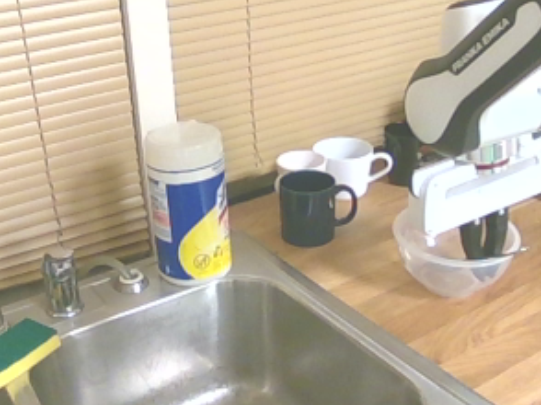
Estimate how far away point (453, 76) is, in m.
0.661
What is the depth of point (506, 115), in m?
0.685
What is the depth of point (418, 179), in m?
0.826
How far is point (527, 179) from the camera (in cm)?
87.1
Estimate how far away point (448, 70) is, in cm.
66.8
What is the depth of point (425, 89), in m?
0.696
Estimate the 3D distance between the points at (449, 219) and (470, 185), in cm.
4.7
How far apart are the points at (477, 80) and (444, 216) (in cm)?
24.3
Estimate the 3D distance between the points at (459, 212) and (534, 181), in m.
0.113
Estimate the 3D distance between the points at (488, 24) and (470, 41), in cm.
2.7
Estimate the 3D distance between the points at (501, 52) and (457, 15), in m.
0.185
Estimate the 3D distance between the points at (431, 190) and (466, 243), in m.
0.120
